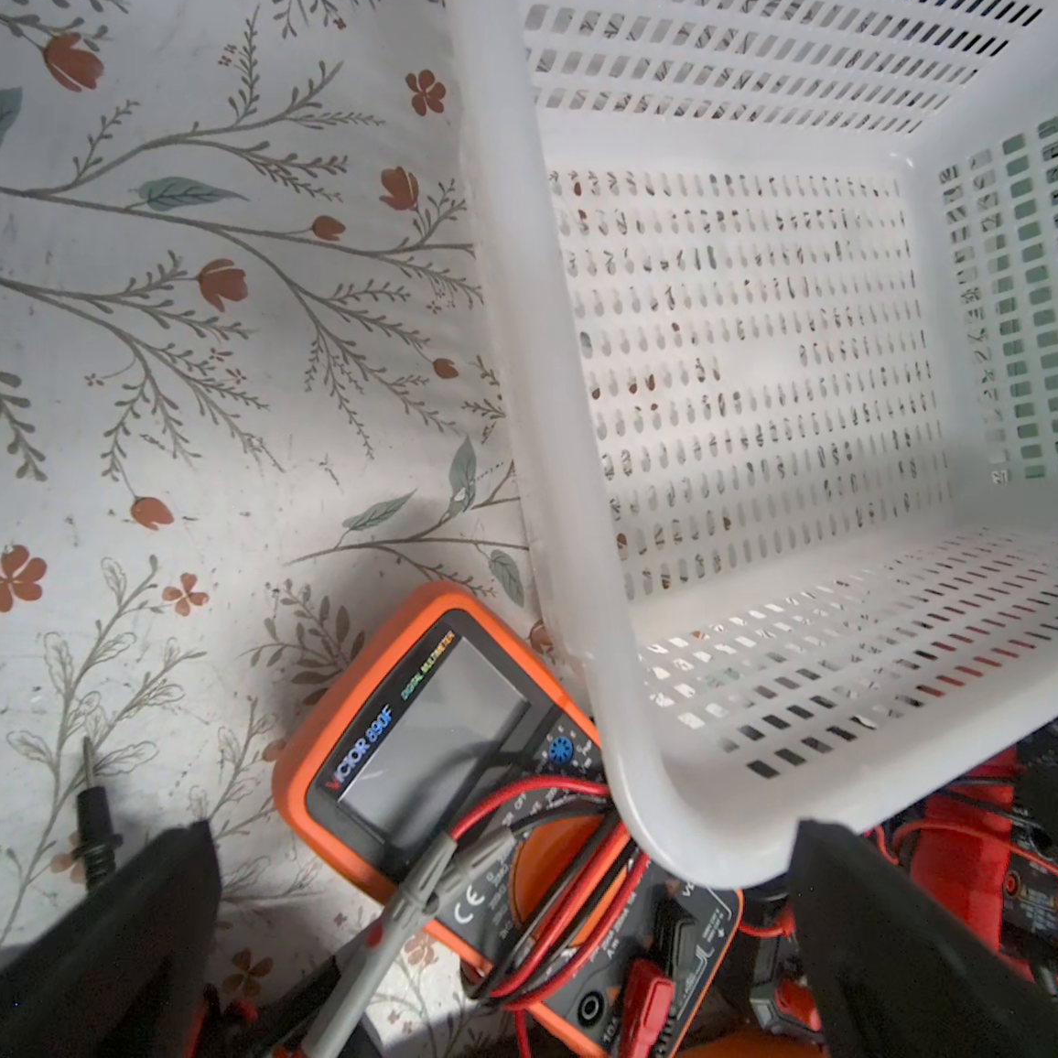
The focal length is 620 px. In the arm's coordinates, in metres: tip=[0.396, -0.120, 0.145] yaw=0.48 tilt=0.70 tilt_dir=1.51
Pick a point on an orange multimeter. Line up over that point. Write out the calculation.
Orange multimeter: at (445, 768)
Going straight down, the gripper lands at: (372, 733)
Gap right in the picture ≈ 0.022 m
Gap up in the picture ≈ -0.012 m
Picture right, in the arm's axes = (cos(yaw), sin(yaw)) = (cos(0.48), sin(0.48)) = (0.887, 0.462)
Picture up, in the arm's axes = (-sin(yaw), cos(yaw)) = (-0.462, 0.887)
Move = gap right × picture right + gap up × picture up = 0.022 × (0.887, 0.462) + (-0.012) × (-0.462, 0.887) = (0.025, 0.000) m
Goal = tip + move = (0.396, -0.120) + (0.025, 0.000) = (0.421, -0.120) m
Distance to move = √(0.025² + 0.000²) = 0.025 m
Lined up to begin with (within 0.02 m)? 0.025 ≥ 0.02, so no
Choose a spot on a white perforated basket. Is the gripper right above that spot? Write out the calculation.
White perforated basket: at (805, 387)
Going straight down, the gripper lands at: (372, 733)
Gap right in the picture ≈ 0.217 m
Gap up in the picture ≈ 0.131 m
Picture right, in the arm's axes = (cos(yaw), sin(yaw)) = (cos(0.48), sin(0.48)) = (0.887, 0.462)
Picture up, in the arm's axes = (-sin(yaw), cos(yaw)) = (-0.462, 0.887)
Move = gap right × picture right + gap up × picture up = 0.217 × (0.887, 0.462) + 0.131 × (-0.462, 0.887) = (0.132, 0.216) m
Goal = tip + move = (0.396, -0.120) + (0.132, 0.216) = (0.528, 0.096) m
Distance to move = √(0.132² + 0.216²) = 0.253 m
Lined up (within 0.02 m)? 0.253 ≥ 0.02, so no
